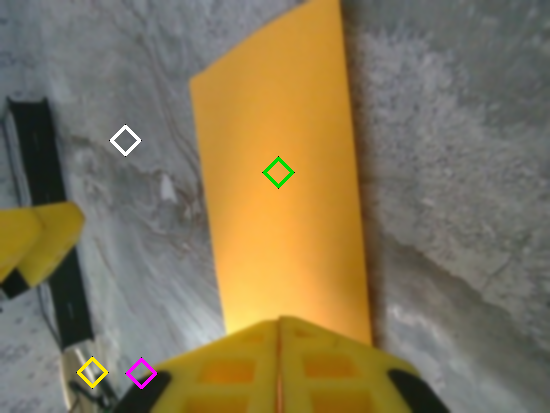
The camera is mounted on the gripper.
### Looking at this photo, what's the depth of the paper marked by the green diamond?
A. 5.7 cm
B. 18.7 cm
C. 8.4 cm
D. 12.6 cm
D.

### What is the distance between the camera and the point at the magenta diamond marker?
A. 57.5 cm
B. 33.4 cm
B.

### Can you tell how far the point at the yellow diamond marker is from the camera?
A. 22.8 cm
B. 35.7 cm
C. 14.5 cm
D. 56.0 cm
D.

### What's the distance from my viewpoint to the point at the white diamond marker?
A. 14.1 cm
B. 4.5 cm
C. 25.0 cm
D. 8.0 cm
C.

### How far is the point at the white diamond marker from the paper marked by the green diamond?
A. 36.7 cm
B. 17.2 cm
B.

